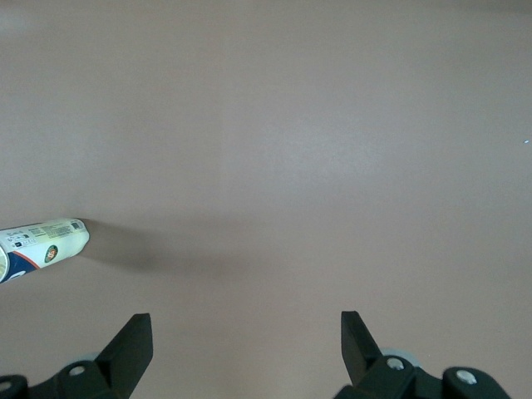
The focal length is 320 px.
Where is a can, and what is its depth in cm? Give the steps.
Position in the image: (32, 247)
Endpoints: (33, 224), (47, 265)
Size in the image = √((47 - 33)² + (265 - 224)²) = 43 px
True size ≈ 6.7 cm
Distance = focal length × true size / size in the image = 320 × 6.7 / 43 = 49.9 cm
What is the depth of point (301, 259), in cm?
62.7
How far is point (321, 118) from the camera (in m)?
0.604
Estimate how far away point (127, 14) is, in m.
0.590
